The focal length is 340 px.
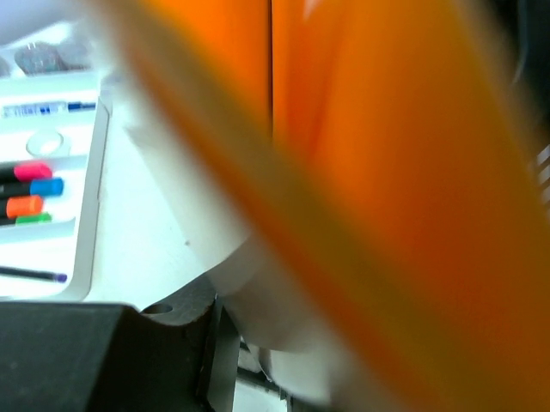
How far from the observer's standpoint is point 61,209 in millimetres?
429

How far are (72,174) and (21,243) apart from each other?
0.107 meters

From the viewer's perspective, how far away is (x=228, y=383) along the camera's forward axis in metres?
0.112

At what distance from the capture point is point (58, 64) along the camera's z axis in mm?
514

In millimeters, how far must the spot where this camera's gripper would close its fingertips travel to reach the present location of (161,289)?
276

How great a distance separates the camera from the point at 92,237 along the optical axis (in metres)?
0.403

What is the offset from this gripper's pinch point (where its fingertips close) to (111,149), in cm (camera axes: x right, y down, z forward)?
(-23.0, -10.5, 33.3)

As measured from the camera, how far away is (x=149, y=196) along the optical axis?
447 millimetres

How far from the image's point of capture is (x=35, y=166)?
0.432 meters

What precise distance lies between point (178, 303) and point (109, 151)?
468mm

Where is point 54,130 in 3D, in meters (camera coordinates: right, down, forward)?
(-0.311, -0.113, 0.470)

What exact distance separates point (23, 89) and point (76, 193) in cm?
22.2

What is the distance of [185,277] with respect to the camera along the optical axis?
15.44 inches

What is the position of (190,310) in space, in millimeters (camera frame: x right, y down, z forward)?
(-19, 22, 74)

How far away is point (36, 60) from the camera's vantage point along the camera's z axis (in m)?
0.505

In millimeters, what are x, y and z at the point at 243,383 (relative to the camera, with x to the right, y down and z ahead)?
(-32, 175, 339)

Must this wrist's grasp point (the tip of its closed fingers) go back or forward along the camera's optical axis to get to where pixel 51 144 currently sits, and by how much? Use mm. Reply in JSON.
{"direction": "forward", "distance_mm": 322}

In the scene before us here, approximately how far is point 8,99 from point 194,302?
0.626 metres

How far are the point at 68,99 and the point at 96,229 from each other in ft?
0.810

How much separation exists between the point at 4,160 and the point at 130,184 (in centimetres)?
18.4

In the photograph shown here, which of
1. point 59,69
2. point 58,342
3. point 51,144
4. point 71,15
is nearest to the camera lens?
point 58,342

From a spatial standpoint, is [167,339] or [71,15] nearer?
[167,339]

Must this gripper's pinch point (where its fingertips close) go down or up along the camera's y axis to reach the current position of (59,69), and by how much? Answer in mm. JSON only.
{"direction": "up", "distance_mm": 235}

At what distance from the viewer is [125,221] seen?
0.427 m

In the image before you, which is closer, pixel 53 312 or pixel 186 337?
pixel 53 312

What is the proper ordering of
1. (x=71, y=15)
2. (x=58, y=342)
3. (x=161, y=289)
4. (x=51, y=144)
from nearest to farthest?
(x=58, y=342)
(x=161, y=289)
(x=51, y=144)
(x=71, y=15)

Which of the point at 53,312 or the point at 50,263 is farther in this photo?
the point at 50,263
